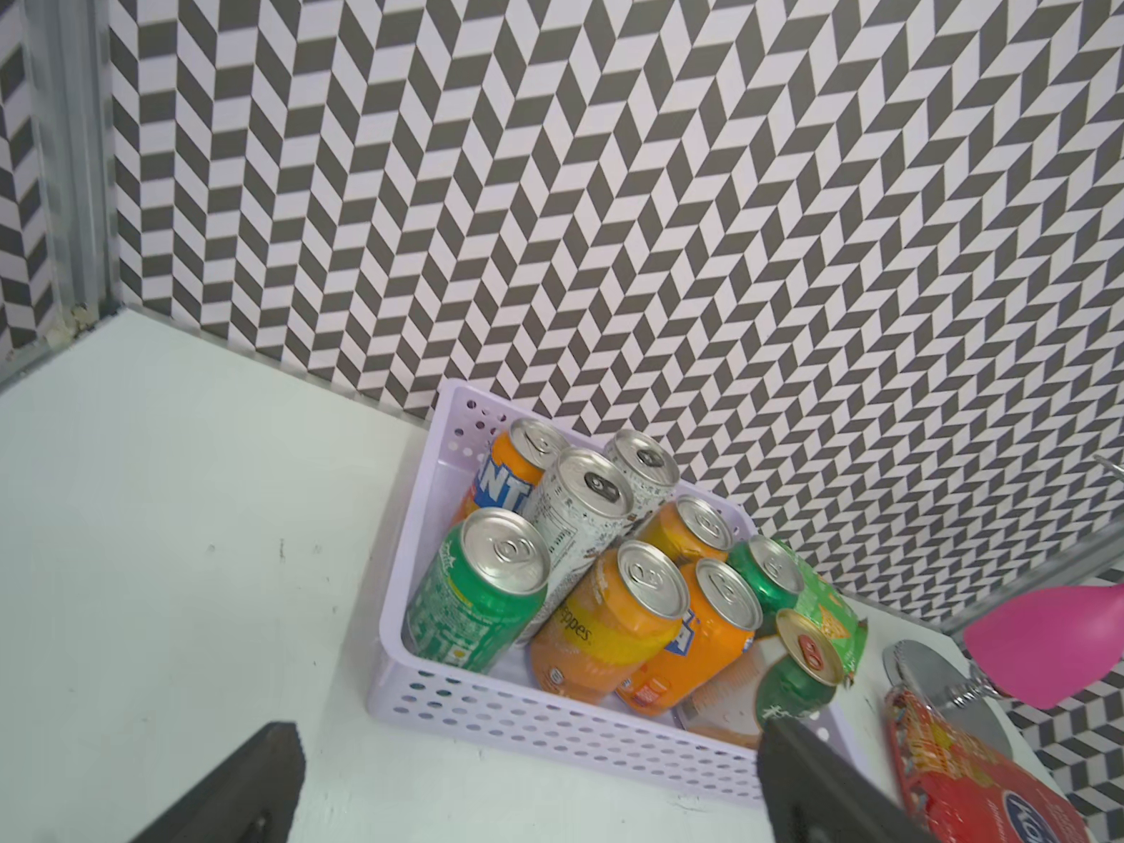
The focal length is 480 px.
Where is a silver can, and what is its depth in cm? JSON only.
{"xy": [645, 462], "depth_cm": 34.9}
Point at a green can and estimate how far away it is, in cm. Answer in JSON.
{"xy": [483, 587], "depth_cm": 26.1}
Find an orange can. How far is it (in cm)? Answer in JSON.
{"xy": [617, 620], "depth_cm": 30.1}
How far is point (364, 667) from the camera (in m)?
0.31
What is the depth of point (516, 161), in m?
0.37
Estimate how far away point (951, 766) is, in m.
0.45
